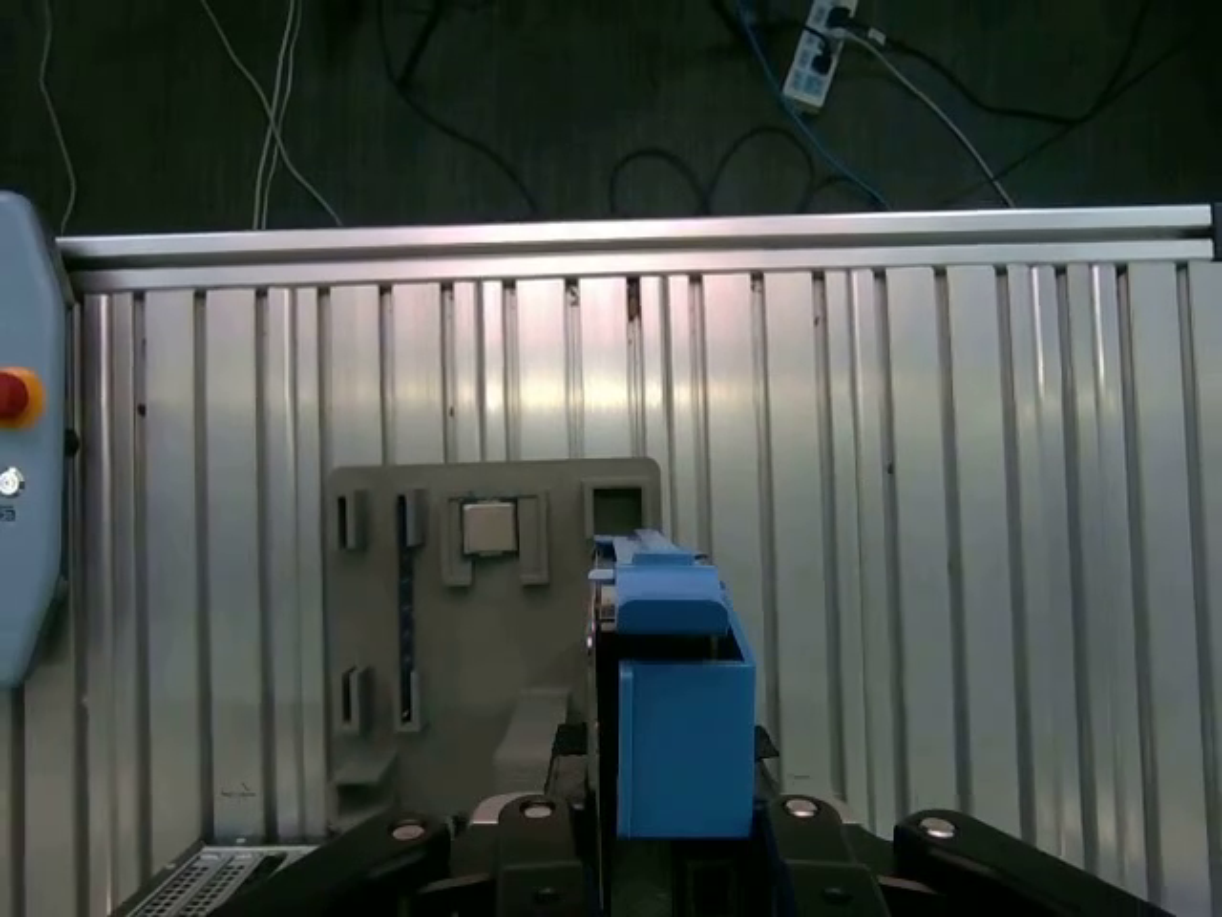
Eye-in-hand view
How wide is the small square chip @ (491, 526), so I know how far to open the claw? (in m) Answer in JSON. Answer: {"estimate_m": 0.032}
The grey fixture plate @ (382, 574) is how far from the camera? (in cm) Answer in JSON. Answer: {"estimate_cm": 47.0}
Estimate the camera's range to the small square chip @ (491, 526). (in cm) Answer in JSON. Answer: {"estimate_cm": 46.4}
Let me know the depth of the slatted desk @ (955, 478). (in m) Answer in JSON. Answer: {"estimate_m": 0.488}
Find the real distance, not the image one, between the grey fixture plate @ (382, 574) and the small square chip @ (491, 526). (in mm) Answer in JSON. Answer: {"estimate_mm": 75}
